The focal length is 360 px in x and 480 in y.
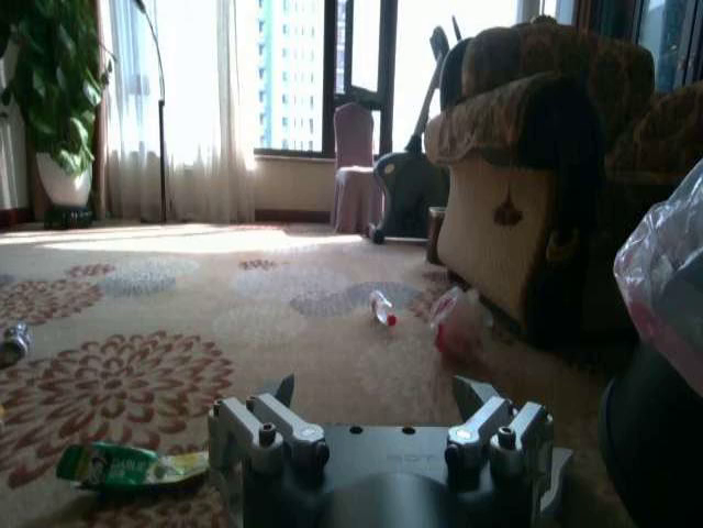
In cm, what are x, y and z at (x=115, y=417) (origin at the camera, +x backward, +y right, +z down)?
(-77.8, -52.4, 24.6)

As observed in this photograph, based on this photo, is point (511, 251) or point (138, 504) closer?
point (138, 504)

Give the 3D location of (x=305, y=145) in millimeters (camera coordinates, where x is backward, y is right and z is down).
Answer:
(-3629, -497, -932)

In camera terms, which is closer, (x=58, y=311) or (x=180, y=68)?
(x=58, y=311)

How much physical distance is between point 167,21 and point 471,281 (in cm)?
318.2

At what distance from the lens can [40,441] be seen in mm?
706

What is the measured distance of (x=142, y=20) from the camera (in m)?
3.139

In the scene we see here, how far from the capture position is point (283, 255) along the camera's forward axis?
2.219 m

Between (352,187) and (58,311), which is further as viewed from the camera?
(352,187)

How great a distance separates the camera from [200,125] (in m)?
3.278

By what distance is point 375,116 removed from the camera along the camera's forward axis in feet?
12.082

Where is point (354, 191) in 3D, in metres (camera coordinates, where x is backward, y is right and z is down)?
(-3.052, -0.005, -0.487)

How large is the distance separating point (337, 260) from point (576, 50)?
4.717ft

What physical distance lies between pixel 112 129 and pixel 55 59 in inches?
30.01

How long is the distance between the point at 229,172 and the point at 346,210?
1.173 m

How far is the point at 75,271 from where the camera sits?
1.734 meters

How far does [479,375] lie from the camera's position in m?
1.010

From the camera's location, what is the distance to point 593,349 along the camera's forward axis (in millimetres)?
1199

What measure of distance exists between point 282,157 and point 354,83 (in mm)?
917

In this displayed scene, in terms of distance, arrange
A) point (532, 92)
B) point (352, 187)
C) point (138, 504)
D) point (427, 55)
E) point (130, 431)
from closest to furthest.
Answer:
point (138, 504) < point (130, 431) < point (532, 92) < point (352, 187) < point (427, 55)

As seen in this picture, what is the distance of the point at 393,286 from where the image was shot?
5.725 ft

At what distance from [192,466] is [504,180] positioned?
1223mm

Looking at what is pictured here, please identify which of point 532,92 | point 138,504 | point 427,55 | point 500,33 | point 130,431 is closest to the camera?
point 138,504
